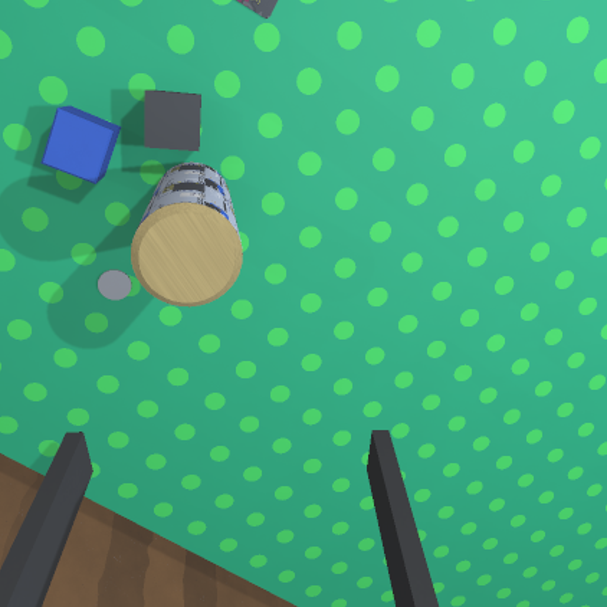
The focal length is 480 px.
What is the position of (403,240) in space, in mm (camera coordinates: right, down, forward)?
(80, -51, 390)

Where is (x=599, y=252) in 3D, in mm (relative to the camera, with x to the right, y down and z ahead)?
(256, -46, 431)

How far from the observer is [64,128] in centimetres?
27.7

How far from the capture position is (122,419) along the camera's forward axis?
41.0 cm

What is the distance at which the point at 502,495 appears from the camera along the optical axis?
1.763ft

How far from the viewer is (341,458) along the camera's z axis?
47.4cm

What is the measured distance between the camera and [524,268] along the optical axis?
1.388ft

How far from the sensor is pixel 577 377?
48.7 cm

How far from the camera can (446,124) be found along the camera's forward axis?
0.356m

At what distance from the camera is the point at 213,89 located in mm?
314

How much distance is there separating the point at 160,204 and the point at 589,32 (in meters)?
0.339
